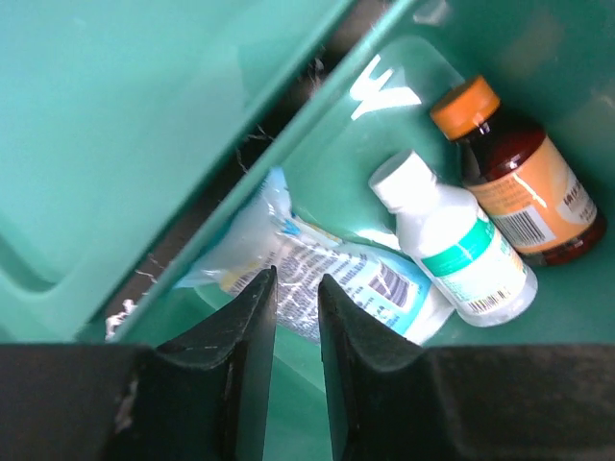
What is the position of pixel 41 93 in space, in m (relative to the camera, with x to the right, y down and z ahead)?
(-0.094, -0.050, 0.134)

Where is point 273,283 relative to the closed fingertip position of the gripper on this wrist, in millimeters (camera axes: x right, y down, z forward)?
(-8, 0, -11)

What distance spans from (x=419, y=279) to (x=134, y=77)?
0.172 m

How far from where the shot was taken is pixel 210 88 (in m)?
0.107

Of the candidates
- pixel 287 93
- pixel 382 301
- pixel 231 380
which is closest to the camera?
pixel 231 380

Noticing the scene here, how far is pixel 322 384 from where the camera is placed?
0.260 metres

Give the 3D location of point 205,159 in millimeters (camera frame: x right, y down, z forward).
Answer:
(-26, -20, 104)

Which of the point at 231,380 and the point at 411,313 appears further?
the point at 411,313

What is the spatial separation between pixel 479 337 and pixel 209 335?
6.73 inches

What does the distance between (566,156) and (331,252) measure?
0.397 ft

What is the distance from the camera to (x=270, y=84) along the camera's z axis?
95mm

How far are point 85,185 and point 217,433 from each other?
0.352 ft

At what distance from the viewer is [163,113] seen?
116mm

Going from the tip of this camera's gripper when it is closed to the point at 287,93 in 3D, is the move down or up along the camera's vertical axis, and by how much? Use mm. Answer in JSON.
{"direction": "up", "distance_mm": 55}

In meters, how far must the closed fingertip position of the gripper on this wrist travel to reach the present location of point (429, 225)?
0.076

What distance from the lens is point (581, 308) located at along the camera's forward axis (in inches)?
6.69

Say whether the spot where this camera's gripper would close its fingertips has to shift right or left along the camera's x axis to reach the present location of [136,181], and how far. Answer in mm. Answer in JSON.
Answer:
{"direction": "left", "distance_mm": 49}

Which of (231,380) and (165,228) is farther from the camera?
(165,228)

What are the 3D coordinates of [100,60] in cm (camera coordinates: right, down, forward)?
(-6.9, -6.0, 12.8)

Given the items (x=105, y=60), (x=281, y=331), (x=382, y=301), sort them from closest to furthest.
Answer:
1. (x=105, y=60)
2. (x=382, y=301)
3. (x=281, y=331)

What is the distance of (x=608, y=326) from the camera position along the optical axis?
15.6 cm

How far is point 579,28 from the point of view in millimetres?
111

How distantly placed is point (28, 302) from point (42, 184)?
0.043 m

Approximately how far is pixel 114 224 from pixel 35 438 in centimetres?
10.1

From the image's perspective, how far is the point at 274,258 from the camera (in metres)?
0.189

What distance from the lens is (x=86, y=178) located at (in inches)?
5.22
